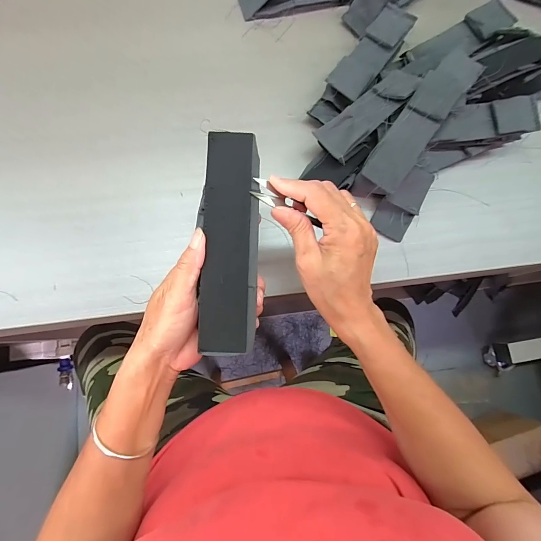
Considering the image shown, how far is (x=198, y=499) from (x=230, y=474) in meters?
0.031

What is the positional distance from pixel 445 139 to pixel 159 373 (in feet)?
1.333

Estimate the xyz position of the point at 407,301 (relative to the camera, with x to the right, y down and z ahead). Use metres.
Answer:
(0.472, 0.108, 1.100)

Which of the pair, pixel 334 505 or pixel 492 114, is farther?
pixel 492 114

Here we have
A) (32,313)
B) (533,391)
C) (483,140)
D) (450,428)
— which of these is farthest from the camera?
(533,391)

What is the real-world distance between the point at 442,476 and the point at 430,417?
0.049m

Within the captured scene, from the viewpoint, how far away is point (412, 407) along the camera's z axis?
0.907 ft

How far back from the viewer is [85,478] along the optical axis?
0.256 meters

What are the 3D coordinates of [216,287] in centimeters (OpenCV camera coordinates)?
(-4.3, 1.4, 25.5)

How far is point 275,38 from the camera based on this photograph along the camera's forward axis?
0.440 meters

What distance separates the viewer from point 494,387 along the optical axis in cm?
105.6

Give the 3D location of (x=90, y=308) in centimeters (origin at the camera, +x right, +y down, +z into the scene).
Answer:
(-20.2, 4.3, 35.9)

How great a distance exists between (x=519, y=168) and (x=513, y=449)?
83.8cm

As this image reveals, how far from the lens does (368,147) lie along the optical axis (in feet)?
1.280

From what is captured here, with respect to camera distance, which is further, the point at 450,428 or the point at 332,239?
the point at 450,428

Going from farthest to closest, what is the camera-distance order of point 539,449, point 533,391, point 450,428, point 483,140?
point 533,391, point 539,449, point 483,140, point 450,428

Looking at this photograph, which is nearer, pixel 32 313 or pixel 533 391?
pixel 32 313

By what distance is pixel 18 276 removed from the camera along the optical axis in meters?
0.365

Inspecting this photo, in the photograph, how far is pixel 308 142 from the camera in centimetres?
40.5

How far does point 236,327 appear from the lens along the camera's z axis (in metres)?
0.255

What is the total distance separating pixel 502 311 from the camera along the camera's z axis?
1.064 meters

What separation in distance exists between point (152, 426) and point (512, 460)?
1032mm

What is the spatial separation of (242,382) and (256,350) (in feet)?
0.583
